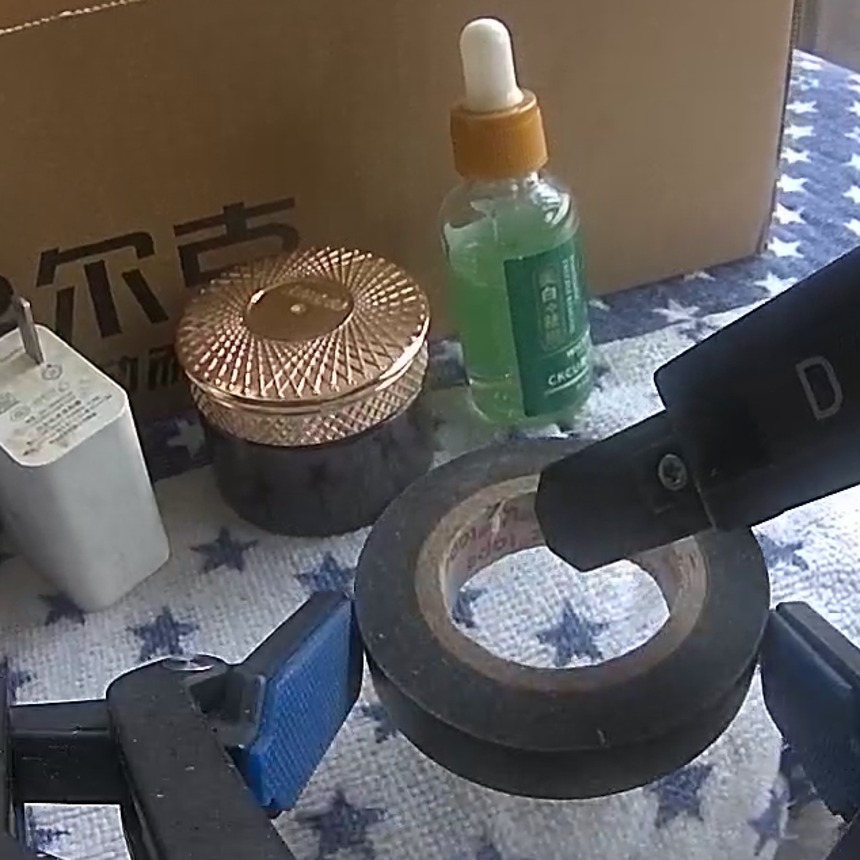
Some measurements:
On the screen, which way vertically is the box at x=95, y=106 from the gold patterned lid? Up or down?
Up.
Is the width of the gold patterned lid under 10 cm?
Yes.
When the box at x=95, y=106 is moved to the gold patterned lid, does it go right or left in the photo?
Right.
